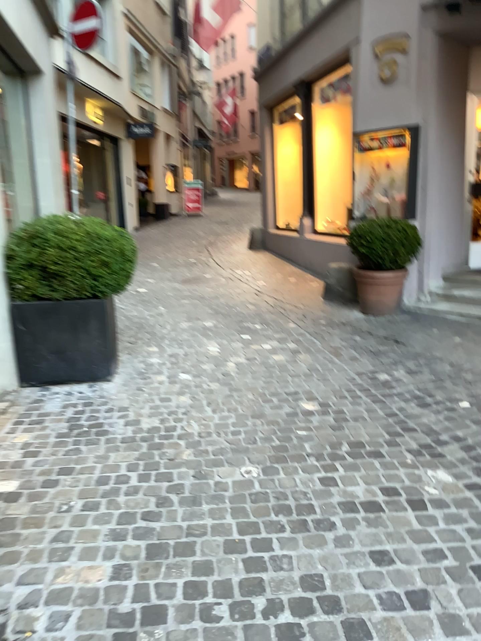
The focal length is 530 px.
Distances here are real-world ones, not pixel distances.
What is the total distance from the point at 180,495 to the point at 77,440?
80 cm

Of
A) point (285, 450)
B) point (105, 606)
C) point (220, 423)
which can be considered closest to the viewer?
point (105, 606)

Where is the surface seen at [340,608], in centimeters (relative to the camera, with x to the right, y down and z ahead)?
(32, 93, 169)

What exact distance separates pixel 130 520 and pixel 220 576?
1.62 feet

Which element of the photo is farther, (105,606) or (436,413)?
(436,413)

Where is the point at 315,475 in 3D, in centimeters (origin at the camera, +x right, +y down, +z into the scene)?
(36, 77, 251)

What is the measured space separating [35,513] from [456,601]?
5.33 ft

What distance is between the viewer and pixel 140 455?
8.87ft

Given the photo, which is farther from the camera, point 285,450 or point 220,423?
point 220,423

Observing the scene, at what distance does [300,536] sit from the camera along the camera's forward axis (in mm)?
2086

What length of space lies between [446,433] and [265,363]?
147 cm

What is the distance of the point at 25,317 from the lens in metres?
3.62

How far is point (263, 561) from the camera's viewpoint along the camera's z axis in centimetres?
194

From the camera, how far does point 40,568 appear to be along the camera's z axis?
1.89 m

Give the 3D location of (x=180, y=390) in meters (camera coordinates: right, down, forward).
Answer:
(-0.40, 0.52, 3.56)

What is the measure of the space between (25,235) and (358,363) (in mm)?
2550

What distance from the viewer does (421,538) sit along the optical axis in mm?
2055

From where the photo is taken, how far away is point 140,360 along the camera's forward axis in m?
4.07

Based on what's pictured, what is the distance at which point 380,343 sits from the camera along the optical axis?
174 inches

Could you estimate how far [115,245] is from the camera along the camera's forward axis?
12.4 feet

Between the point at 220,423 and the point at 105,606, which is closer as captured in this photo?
the point at 105,606

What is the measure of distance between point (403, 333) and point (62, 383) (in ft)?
9.32

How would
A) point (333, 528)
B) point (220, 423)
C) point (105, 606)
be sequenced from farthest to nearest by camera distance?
point (220, 423), point (333, 528), point (105, 606)
